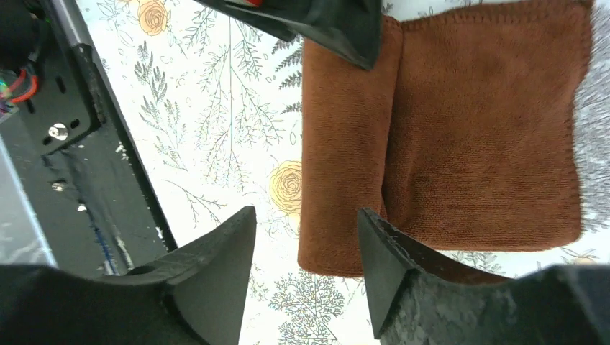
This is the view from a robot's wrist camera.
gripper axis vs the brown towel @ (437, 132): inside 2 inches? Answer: No.
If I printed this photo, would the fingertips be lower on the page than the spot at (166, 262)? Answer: No.
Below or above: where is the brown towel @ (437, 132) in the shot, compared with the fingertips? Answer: Above.
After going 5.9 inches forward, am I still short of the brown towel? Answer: No.
